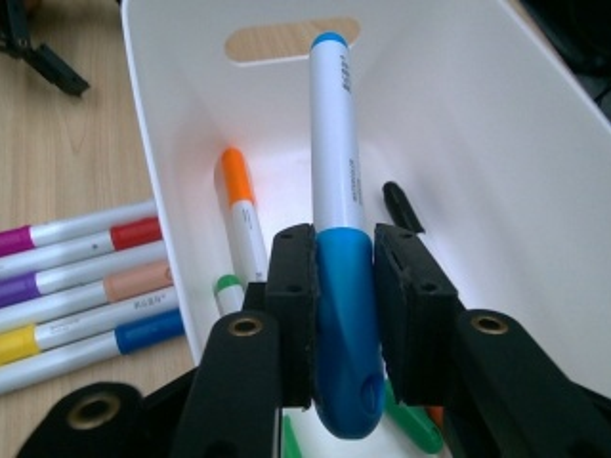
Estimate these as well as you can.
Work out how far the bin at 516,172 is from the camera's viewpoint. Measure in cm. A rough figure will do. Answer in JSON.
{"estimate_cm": 22}
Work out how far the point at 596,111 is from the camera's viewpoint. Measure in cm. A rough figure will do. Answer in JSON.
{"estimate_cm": 18}
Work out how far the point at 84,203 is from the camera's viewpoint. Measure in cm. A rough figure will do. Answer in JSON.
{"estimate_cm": 29}
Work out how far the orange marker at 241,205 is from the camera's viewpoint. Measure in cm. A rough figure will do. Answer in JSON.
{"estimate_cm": 28}
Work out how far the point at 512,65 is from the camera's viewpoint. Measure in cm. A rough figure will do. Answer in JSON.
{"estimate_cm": 21}
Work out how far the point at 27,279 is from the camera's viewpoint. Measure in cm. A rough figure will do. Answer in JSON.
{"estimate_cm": 24}
